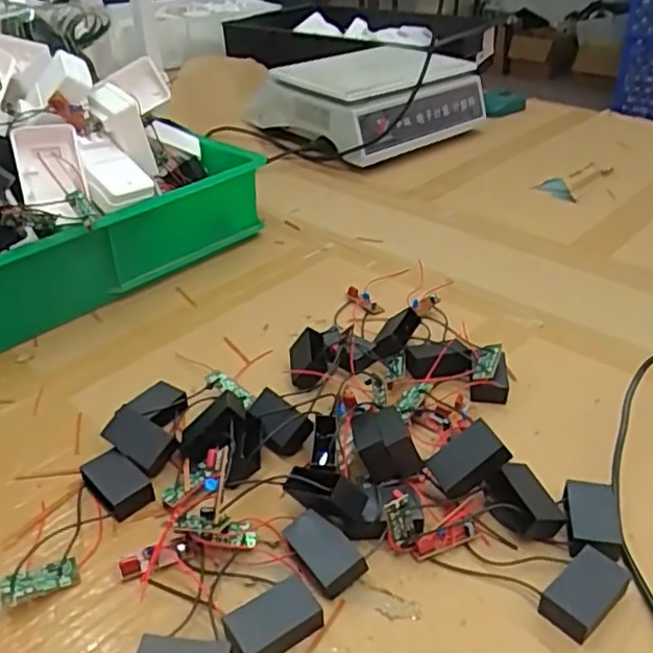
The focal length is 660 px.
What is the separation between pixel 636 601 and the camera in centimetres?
37.8

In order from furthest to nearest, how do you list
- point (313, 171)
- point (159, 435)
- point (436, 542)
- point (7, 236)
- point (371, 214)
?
point (313, 171)
point (371, 214)
point (7, 236)
point (159, 435)
point (436, 542)

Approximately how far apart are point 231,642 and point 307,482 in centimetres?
10.0

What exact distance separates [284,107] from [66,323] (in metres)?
0.569

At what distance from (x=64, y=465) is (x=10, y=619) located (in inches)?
4.60

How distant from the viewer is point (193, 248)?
0.719m

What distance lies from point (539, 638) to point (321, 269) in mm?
446

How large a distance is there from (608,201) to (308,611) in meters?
0.696

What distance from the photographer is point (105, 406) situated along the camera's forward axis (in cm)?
53.4

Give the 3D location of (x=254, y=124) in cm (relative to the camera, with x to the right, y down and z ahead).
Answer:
(-11.7, -32.5, 106.5)

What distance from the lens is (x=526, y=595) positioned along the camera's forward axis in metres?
0.385

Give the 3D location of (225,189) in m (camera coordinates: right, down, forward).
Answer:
(-0.111, -0.151, 0.731)

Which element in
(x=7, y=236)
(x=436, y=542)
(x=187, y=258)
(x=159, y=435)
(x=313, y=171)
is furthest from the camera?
(x=313, y=171)

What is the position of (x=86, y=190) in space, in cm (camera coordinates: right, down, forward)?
(-22.0, -12.4, 60.5)

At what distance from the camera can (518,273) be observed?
70.0 centimetres

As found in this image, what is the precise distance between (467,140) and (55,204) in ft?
2.275

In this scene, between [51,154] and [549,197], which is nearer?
[51,154]

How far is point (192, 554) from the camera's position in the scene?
41.0 cm

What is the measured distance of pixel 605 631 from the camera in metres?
0.366

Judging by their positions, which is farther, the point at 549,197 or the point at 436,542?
the point at 549,197

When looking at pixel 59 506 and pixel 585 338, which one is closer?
pixel 59 506

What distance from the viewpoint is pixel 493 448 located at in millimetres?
422

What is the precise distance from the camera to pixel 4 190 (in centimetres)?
57.1
